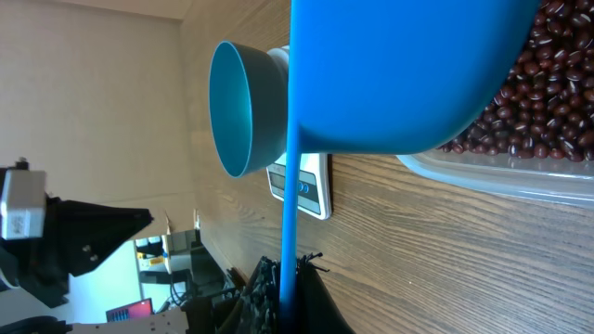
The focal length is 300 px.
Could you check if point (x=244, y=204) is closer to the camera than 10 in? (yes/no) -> no
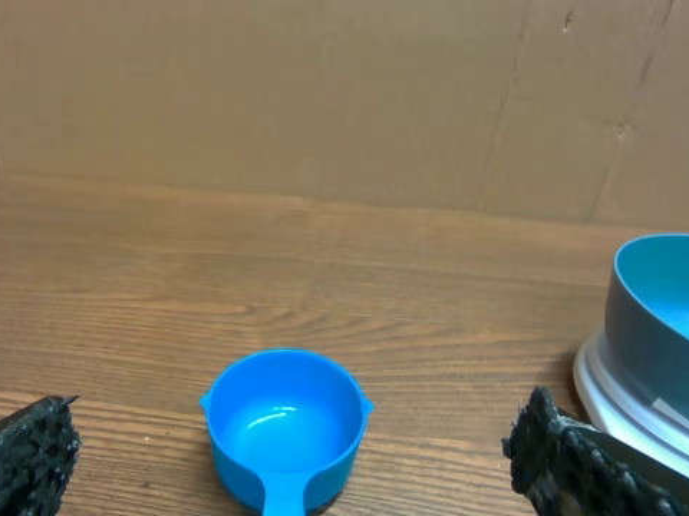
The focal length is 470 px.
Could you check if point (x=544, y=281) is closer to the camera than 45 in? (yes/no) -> yes
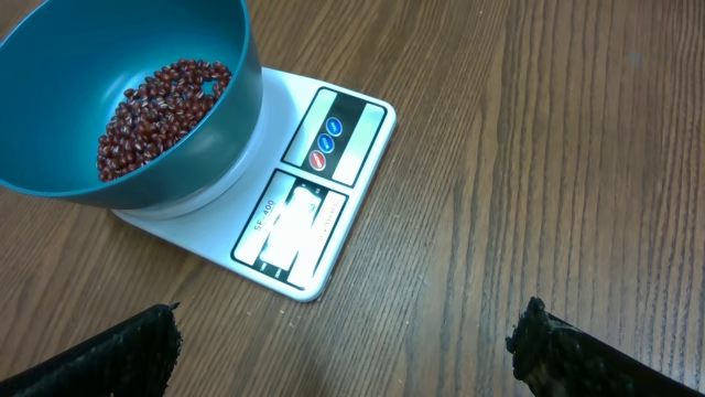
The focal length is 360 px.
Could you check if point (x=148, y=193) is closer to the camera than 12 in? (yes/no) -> yes
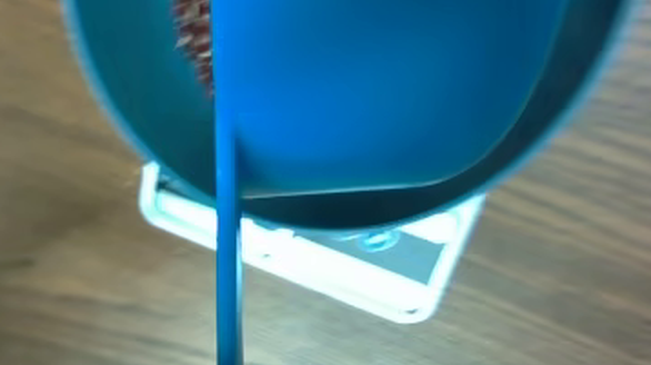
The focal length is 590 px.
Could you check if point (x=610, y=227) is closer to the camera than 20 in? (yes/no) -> yes
